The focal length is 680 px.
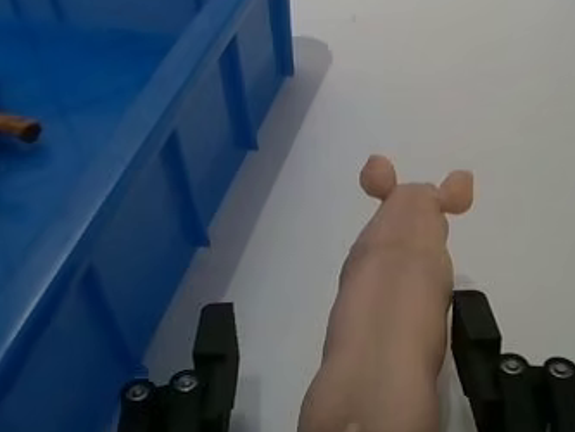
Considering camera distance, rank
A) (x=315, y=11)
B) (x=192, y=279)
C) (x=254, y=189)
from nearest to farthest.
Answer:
(x=192, y=279), (x=254, y=189), (x=315, y=11)

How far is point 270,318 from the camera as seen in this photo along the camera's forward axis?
0.217 m

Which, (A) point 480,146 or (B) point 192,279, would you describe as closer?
(B) point 192,279

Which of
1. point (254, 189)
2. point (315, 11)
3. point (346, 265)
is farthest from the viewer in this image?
point (315, 11)

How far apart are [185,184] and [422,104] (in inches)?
4.62

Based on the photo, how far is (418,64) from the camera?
0.294 metres

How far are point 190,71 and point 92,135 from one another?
0.103 meters

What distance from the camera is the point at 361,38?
1.014ft

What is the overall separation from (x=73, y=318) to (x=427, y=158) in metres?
0.148

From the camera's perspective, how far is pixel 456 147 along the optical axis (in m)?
0.259

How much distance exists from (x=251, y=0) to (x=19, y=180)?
11.6 cm

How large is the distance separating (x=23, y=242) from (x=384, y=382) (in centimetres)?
15.0

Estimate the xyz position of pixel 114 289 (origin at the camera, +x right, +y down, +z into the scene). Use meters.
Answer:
(-0.044, 0.018, 0.178)

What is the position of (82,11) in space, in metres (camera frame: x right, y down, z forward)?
(-0.096, -0.096, 0.314)

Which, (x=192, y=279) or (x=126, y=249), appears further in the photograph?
(x=192, y=279)

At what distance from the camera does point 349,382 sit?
0.149m

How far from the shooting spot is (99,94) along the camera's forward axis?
0.949 feet

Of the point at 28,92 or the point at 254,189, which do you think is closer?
the point at 254,189

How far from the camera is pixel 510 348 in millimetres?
204

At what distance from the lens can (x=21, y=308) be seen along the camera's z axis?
0.138 m

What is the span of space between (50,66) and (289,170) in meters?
0.126

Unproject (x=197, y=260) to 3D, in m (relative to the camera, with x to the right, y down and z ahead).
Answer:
(-0.030, 0.014, 0.232)

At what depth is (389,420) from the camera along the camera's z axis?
0.501 ft
